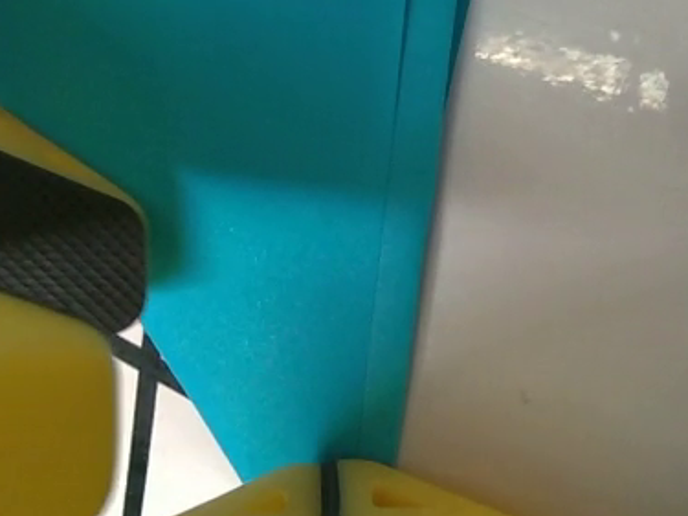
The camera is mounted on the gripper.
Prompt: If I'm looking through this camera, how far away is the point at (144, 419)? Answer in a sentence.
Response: The point at (144, 419) has a depth from the camera of 112 millimeters.

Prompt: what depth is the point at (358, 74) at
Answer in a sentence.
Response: The distance from the camera to the point at (358, 74) comes out to 78 millimeters.

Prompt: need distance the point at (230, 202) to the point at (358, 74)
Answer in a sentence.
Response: The point at (230, 202) and the point at (358, 74) are 24 millimeters apart.

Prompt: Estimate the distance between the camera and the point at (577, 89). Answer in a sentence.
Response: Measured from the camera, the point at (577, 89) is 71 millimeters away.

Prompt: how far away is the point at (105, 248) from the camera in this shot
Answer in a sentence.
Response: The point at (105, 248) lies at roughly 85 millimeters from the camera.

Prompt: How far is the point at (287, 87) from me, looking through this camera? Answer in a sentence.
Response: The point at (287, 87) has a depth from the camera of 82 millimeters.

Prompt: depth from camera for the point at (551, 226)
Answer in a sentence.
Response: From where the picture was taken, the point at (551, 226) is about 75 millimeters away.

